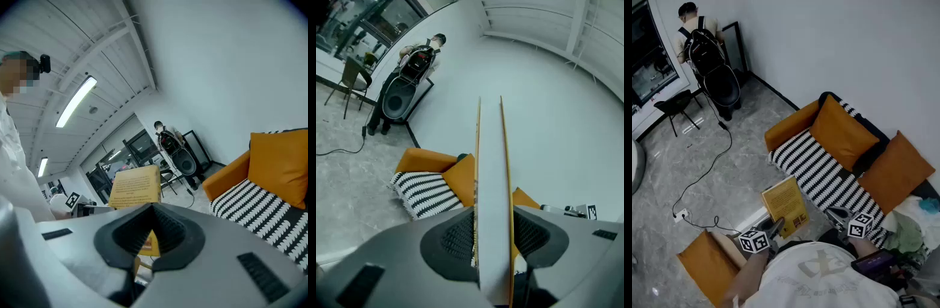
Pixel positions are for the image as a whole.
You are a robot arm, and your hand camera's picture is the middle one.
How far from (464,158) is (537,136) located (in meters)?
0.852

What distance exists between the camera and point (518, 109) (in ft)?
3.536

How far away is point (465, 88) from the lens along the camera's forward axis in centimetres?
148.2

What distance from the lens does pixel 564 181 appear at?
0.746 metres

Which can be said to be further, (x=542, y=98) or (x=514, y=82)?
(x=514, y=82)

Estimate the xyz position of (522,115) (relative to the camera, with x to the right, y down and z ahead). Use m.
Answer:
(0.606, -0.481, 1.047)

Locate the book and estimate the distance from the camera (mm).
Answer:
(492, 181), 94 mm

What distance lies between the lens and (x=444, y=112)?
1560mm

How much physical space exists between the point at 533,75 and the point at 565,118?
0.799m

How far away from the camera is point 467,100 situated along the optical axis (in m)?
1.421

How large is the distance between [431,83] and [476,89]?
1.011 metres

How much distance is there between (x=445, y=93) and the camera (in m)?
1.645

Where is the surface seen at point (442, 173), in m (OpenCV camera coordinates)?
(-0.284, 0.198, 1.011)

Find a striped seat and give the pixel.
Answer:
[425,191]

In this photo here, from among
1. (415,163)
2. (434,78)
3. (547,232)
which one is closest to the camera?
(547,232)

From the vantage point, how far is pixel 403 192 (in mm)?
617

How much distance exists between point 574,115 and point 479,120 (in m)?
1.466

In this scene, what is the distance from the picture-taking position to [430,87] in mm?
1797

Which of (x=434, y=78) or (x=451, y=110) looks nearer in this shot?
(x=451, y=110)
